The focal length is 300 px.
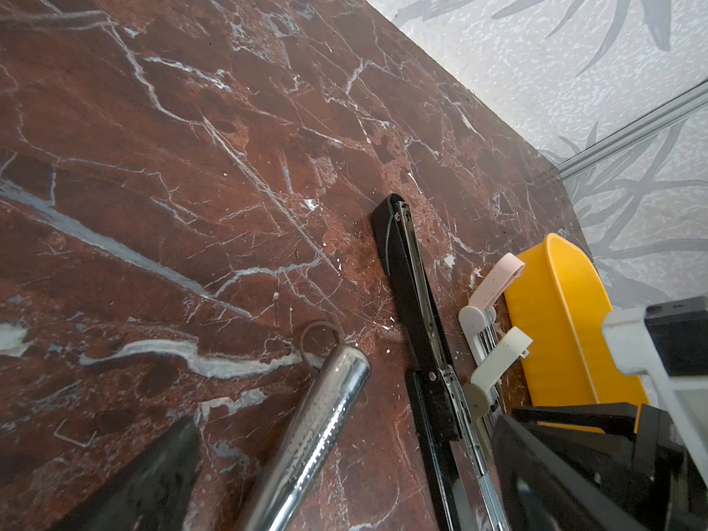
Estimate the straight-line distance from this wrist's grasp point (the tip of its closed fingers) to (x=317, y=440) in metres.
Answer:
0.06

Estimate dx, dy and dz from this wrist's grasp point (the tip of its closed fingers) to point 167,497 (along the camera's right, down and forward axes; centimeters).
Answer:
(-4.7, 0.9, -1.4)

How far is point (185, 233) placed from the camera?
17.1 centimetres

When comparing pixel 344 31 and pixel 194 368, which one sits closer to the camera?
pixel 194 368

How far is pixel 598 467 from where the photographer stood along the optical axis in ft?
0.61

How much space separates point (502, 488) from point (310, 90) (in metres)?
0.31

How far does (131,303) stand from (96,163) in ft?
0.24

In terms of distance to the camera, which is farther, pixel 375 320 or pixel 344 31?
pixel 344 31

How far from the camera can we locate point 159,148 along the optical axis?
0.583 ft

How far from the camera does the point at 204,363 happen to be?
155 mm

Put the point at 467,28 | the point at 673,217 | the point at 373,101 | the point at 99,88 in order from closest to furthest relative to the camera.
the point at 99,88
the point at 373,101
the point at 467,28
the point at 673,217

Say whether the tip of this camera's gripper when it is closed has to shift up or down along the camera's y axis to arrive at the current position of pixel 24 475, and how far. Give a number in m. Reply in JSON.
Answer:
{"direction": "down", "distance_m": 0.022}

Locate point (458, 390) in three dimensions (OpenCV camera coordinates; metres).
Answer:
(0.077, 0.087, 0.225)

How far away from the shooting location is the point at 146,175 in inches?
6.62

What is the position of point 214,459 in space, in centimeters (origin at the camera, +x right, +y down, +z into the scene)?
(-6.8, 8.8, 14.4)

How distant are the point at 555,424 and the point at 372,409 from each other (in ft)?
0.50

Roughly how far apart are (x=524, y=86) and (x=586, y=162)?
30.4 cm

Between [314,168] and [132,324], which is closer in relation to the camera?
[132,324]

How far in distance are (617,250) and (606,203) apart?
11.4cm

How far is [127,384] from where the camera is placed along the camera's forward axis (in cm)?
13.3

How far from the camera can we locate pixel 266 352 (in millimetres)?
176

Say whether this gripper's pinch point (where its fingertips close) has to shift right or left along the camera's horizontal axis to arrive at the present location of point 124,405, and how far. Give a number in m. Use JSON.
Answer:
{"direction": "left", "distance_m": 0.099}

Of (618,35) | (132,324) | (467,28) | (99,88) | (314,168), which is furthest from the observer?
(618,35)

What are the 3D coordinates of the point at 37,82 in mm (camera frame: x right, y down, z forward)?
(-166, -89, 150)

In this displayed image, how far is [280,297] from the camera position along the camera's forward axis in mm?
194

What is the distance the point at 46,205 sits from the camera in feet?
0.45

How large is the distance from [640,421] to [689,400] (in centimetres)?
4.7
